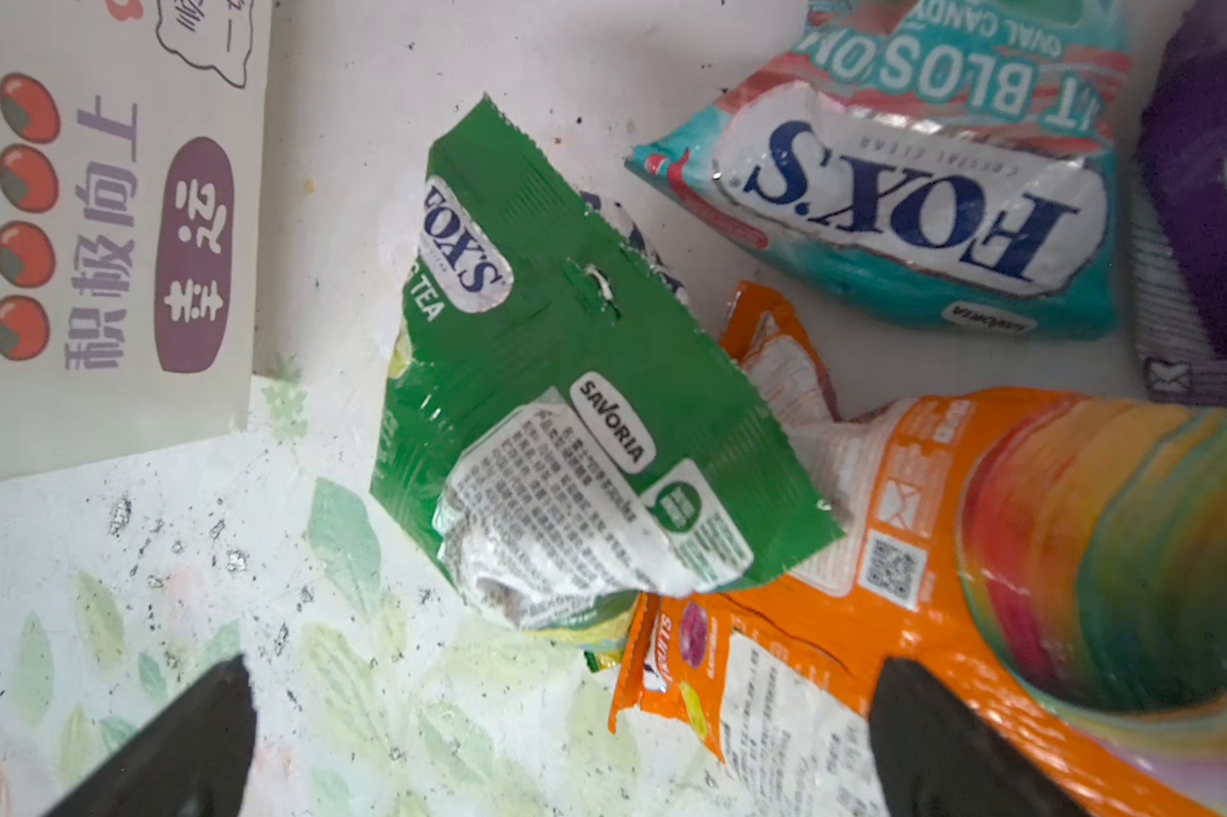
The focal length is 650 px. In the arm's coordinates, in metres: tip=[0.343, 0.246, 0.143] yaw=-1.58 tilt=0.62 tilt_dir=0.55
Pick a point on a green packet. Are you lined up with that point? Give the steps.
Green packet: pixel (591, 470)
Spot straight below the gripper: (633, 593)
Gap right in the picture ≈ -0.006 m
Gap up in the picture ≈ 0.025 m
Picture right, in the arm's axes = (cos(yaw), sin(yaw)) = (cos(-1.58), sin(-1.58)) = (-0.009, -1.000)
Picture up, in the arm's axes = (-sin(yaw), cos(yaw)) = (1.000, -0.009)
Move = gap right * picture right + gap up * picture up = -0.006 * (-0.009, -1.000) + 0.025 * (1.000, -0.009) = (0.025, 0.006) m
Target = tip + move = (0.343, 0.246) + (0.025, 0.006) = (0.368, 0.252) m
Distance to move = sqrt(0.025^2 + 0.006^2) = 0.026 m
Lined up (within 0.02 m)? 0.026 >= 0.02, so no
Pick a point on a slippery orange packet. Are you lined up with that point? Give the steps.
Slippery orange packet: pixel (1129, 567)
Spot straight below the gripper: (633, 593)
Gap right in the picture ≈ 0.087 m
Gap up in the picture ≈ 0.012 m
Picture right, in the arm's axes = (cos(yaw), sin(yaw)) = (cos(-1.58), sin(-1.58)) = (-0.009, -1.000)
Picture up, in the arm's axes = (-sin(yaw), cos(yaw)) = (1.000, -0.009)
Move = gap right * picture right + gap up * picture up = 0.087 * (-0.009, -1.000) + 0.012 * (1.000, -0.009) = (0.011, -0.087) m
Target = tip + move = (0.343, 0.246) + (0.011, -0.087) = (0.354, 0.159) m
Distance to move = sqrt(0.011^2 + (-0.087)^2) = 0.088 m
Lined up (within 0.02 m)? 0.088 >= 0.02, so no
